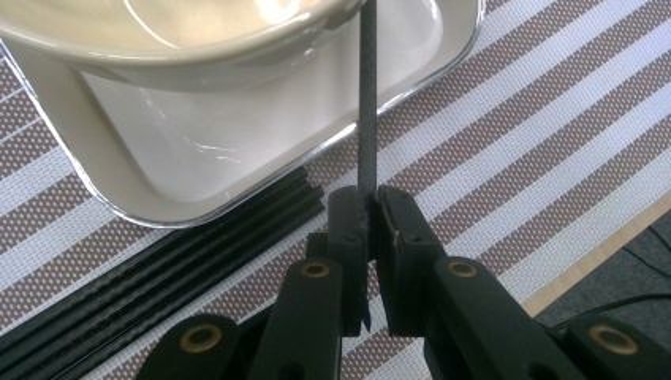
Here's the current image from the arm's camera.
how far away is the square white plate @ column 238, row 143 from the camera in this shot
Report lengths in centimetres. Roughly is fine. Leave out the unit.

13

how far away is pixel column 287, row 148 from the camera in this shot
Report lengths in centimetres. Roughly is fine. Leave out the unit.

13

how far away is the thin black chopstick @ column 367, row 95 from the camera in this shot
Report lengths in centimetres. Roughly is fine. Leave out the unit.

10

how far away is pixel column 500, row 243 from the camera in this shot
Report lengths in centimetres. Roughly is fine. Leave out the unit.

14

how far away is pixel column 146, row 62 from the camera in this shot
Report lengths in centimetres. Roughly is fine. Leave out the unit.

6

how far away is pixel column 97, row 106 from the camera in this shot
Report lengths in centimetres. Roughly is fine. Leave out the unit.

12

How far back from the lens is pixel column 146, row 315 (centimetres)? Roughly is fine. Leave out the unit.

12

